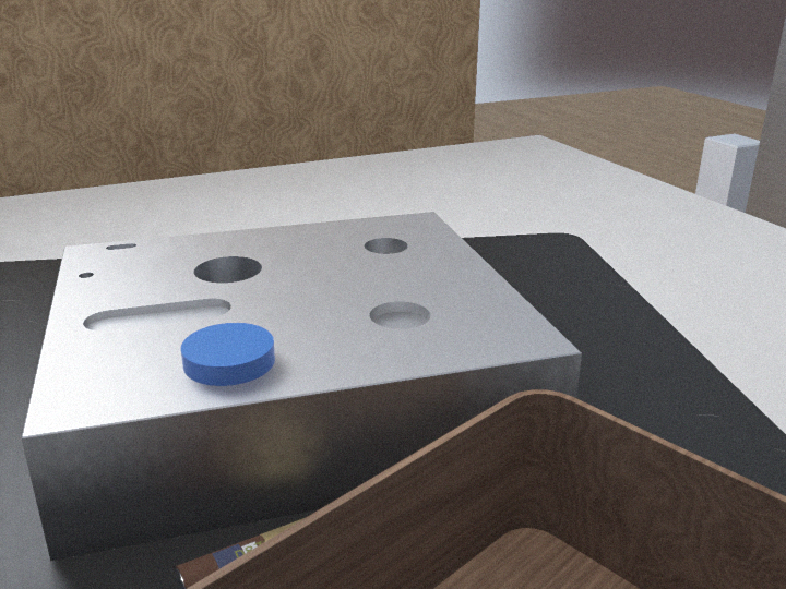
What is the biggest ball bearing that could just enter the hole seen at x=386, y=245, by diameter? 0.021 m
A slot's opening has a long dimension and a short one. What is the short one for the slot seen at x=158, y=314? 0.019 m
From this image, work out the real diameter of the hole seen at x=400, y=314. 0.025 m
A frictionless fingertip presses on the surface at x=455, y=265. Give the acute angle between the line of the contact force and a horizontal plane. 90°
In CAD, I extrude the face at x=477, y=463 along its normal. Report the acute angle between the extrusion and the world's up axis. 90°
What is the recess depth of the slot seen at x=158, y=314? 0.004 m
